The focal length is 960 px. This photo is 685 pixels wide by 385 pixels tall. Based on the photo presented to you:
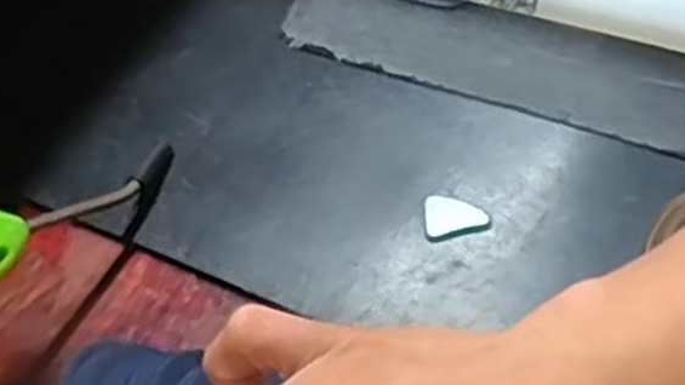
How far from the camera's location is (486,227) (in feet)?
1.405

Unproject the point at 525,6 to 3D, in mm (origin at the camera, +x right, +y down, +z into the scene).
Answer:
(91, -93, 476)

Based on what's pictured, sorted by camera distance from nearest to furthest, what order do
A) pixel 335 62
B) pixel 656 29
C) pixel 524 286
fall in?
pixel 524 286, pixel 656 29, pixel 335 62

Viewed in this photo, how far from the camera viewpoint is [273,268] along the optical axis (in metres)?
0.428

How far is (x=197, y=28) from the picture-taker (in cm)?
54.3

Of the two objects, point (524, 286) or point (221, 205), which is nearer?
point (524, 286)

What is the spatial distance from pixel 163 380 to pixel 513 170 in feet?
0.674

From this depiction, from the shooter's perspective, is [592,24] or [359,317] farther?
[592,24]

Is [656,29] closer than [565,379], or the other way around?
[565,379]

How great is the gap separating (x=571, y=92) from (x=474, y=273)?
0.111 metres

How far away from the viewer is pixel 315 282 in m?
0.421

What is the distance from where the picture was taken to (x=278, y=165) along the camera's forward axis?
46.5 cm

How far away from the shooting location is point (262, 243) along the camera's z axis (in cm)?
43.6

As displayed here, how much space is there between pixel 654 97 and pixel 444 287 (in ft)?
0.467

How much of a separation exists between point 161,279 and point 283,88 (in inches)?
4.68

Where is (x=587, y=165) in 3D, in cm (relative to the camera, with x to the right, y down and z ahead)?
(11.4, -1.3, 44.0)

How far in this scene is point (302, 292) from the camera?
420 mm

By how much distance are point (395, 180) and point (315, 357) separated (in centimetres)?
20.8

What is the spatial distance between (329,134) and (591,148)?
12.6 cm

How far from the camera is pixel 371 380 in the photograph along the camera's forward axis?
0.777ft

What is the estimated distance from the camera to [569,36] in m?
0.474

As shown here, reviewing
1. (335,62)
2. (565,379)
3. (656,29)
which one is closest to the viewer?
(565,379)

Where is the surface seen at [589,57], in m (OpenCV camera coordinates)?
(0.122, -0.067, 0.467)
